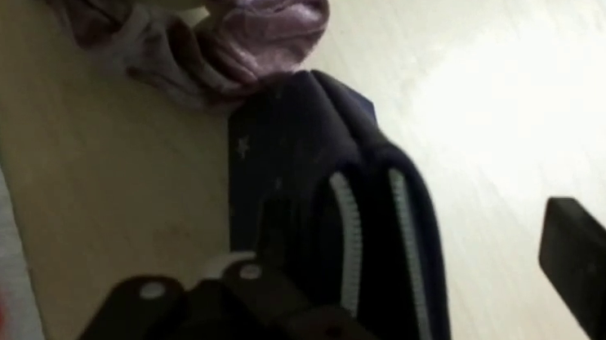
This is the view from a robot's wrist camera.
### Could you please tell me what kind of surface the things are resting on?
They are resting on a pale, light wood-coloured surface.

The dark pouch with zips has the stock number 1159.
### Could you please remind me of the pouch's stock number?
The pouch's stock number is 1159.

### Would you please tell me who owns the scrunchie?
Sorry, I can't tell from the photo.

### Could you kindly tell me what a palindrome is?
A palindrome is a word or phrase that reads the same forwards and backwards, such as "level".

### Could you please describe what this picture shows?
It shows a dark zippered pouch with a pinkish-purple scrunchie beside it on a pale surface, with black gripper parts at the edges.

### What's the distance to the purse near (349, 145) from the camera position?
0.152m

